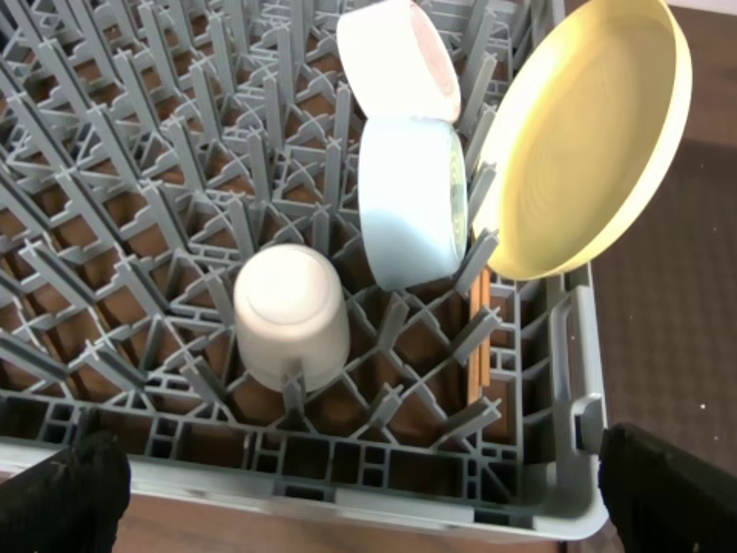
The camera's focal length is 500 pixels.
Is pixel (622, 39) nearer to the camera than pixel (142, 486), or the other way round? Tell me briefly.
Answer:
Should be pixel (142, 486).
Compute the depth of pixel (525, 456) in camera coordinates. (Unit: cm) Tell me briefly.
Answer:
33.8 cm, roughly.
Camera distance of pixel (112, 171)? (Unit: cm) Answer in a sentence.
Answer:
It's about 40.6 cm away.
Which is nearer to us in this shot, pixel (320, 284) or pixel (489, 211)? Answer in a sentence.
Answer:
It's pixel (320, 284).
